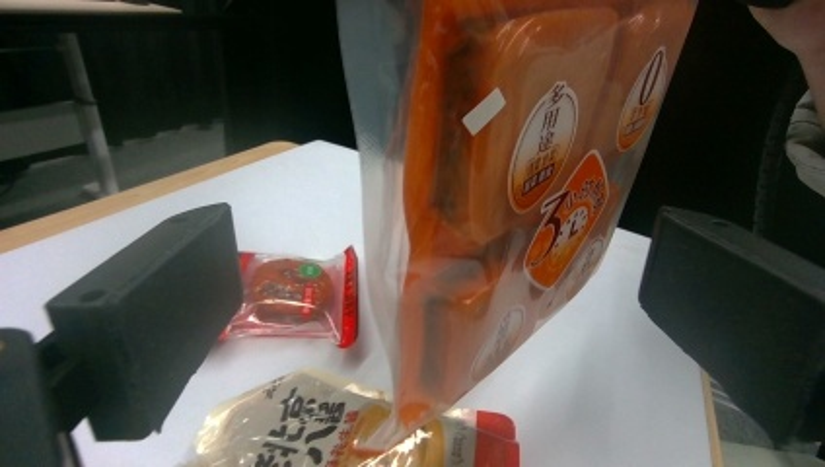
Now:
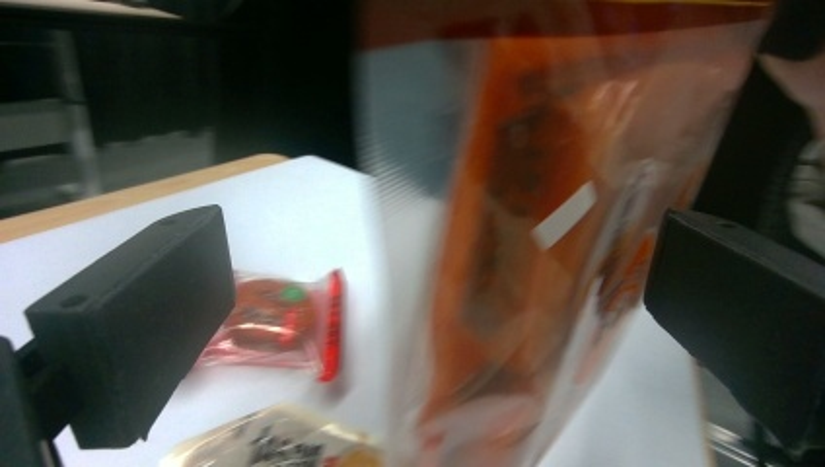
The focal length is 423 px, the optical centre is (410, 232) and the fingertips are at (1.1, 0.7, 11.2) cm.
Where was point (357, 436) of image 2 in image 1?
[374, 394]
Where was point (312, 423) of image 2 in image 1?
[334, 384]
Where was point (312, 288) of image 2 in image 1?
[327, 265]
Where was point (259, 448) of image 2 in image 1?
[288, 407]
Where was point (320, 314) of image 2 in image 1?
[336, 288]
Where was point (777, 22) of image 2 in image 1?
out of view
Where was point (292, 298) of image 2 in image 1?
[310, 275]
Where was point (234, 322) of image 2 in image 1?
[256, 298]
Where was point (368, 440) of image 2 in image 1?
[384, 396]
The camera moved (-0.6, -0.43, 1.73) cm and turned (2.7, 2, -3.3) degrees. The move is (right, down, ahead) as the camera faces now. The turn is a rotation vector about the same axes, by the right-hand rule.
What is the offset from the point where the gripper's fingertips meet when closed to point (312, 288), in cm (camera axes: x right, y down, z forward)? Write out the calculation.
In image 1: (327, 265)
Lens distortion: small
Corrected for the turn = (327, 265) rotated by (-2.7, -2, 3.3) degrees = (309, 280)
Parallax in y = 280 - 288 = -8 px, too small to triangulate
Depth by eye ~ 31.1 cm
Right of the camera = (x - centre x) * depth / focal length = (312 - 410) * 31.1 / 423 = -7.2 cm
Down from the camera = (y - centre y) * depth / focal length = (288 - 232) * 31.1 / 423 = 4.1 cm
From the fingertips = (right, down, depth) - fingertips = (-7.2, 4.1, 31.1) - (1.1, 0.7, 11.2) = (-8.3, 3.4, 19.9) cm
Between the fingers? no
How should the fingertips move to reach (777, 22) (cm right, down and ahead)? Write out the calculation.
In image 1: out of view, so can't triangulate
Depth by eye ~ 19.5 cm
Right of the camera ~ 17.1 cm
Down from the camera ~ -9.8 cm
From the fingertips = (right, down, depth) - fingertips = (17.1, -9.8, 19.5) - (1.1, 0.7, 11.2) = (16.0, -10.5, 8.3) cm
Between the fingers? no
